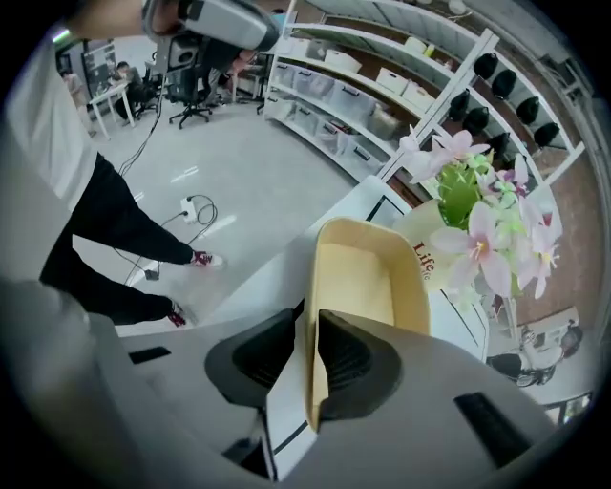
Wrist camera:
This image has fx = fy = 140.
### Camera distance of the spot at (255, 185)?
~1.24 m.

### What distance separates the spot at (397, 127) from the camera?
~1.00 m.

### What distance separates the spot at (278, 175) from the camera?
~1.37 m.

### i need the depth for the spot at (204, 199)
~1.04 m.

